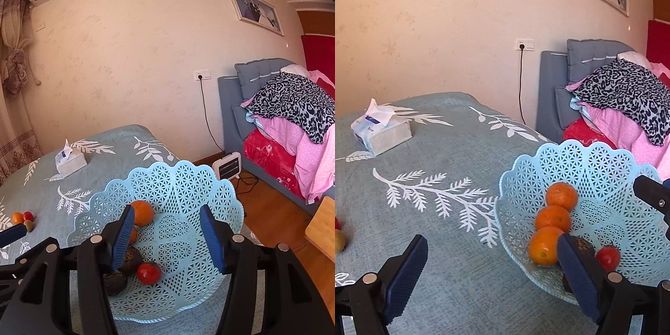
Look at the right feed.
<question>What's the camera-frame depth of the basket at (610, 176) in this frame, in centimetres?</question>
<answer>25.8 cm</answer>
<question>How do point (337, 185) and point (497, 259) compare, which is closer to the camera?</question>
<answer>point (497, 259)</answer>
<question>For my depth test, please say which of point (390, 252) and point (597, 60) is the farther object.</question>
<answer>point (597, 60)</answer>
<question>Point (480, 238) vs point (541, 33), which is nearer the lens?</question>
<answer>point (480, 238)</answer>
